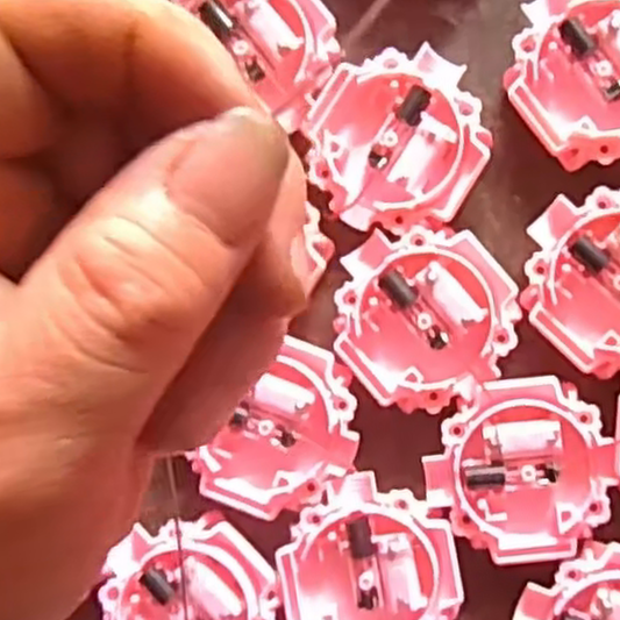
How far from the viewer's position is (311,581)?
25.6 centimetres

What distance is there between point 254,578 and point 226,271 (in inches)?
6.14

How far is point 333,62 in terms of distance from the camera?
0.867 feet

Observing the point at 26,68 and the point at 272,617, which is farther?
the point at 272,617

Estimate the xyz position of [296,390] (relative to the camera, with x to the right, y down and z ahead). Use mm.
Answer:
(-3, 24, 256)

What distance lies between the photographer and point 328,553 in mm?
254

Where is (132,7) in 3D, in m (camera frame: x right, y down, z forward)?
(-0.023, -0.041, 0.125)

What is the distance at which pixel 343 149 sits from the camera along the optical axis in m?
0.26

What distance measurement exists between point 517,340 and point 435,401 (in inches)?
1.19

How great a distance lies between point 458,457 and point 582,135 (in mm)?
101

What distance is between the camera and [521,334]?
0.25 metres

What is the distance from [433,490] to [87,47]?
169mm

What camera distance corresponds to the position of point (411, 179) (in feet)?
0.83

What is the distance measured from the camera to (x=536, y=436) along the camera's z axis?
24.0cm

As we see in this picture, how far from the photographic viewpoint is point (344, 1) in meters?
0.28

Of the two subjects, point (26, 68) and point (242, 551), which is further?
point (242, 551)

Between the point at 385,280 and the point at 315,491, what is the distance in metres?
0.07

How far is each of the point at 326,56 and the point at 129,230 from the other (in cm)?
16.0

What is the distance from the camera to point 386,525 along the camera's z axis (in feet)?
0.82

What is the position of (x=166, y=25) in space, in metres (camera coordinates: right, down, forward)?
(-0.019, -0.040, 0.126)
